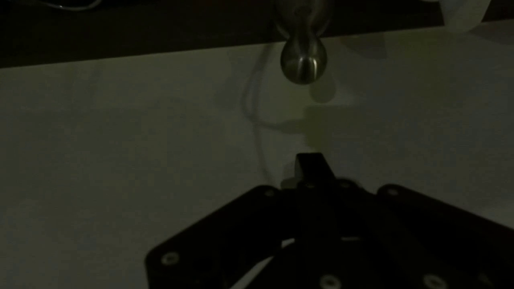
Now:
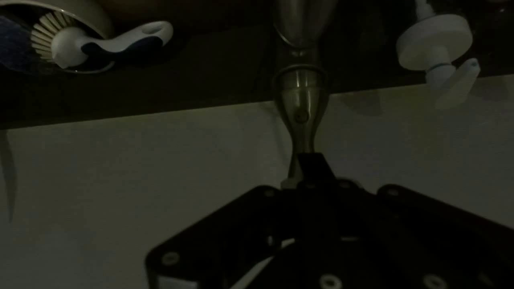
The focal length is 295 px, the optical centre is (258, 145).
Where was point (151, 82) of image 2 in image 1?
[143, 22]
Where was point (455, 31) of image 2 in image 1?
out of view
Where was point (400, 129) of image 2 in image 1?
[406, 74]
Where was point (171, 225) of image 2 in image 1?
[156, 172]
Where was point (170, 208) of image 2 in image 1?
[157, 153]
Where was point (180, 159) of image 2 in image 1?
[170, 104]
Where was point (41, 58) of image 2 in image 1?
out of view
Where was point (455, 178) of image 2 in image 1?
[463, 125]
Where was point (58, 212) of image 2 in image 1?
[36, 158]
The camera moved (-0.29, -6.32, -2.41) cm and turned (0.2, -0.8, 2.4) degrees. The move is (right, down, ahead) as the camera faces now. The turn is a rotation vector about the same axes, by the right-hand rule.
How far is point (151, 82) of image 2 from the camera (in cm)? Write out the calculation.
In image 1: (143, 22)
Lens distortion: small
Without the rotation = (143, 22) rotated by (-0.2, 0.8, -2.4) degrees = (143, 29)
Shift in y = 29 - 82 = -53 px
Pixels from centre = 29 - 145 = -116 px
Depth = (focal length · move down - pixels from centre · move ahead) / shift = (295 · (-6.32) - (-116) · (-2.41)) / (-53) = (-1864.4 - 279.56) / (-53) = -2143.96 / (-53) = 40.5 cm
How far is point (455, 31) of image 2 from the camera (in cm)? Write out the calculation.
In image 1: out of view, so can't triangulate
Depth ≈ 24.1 cm
